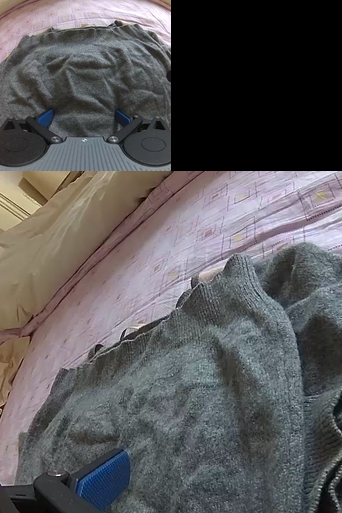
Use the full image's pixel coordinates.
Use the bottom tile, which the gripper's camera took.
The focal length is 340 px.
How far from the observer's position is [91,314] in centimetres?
51.6

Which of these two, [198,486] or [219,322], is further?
[219,322]

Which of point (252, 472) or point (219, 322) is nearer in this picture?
point (252, 472)

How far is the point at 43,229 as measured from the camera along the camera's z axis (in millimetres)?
1045

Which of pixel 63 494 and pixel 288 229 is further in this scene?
pixel 288 229

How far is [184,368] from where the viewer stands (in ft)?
0.731

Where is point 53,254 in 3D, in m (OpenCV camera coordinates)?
(-0.263, -0.191, 0.700)

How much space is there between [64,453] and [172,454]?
0.528 ft

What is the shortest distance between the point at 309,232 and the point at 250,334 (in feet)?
0.334

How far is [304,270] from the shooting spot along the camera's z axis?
0.181 metres

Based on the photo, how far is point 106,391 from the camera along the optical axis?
304 mm

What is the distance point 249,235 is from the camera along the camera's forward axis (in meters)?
0.273

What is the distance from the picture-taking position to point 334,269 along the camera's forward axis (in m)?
0.174

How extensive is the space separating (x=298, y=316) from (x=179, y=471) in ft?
0.337

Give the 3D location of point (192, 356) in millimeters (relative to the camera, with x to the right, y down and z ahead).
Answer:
(14, 10, 224)

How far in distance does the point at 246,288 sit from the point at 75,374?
0.254 m

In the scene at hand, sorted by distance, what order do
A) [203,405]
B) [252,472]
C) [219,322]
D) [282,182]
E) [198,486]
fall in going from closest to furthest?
[252,472] → [198,486] → [203,405] → [219,322] → [282,182]

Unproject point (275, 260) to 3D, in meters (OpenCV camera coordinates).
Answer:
(0.066, -0.054, 0.210)

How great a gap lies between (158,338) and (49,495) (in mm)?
205

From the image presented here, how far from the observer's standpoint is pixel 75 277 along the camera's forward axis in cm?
71.9

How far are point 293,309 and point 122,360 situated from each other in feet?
0.579

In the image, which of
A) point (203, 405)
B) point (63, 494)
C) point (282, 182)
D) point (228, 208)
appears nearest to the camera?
point (63, 494)

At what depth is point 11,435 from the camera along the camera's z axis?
0.584 meters
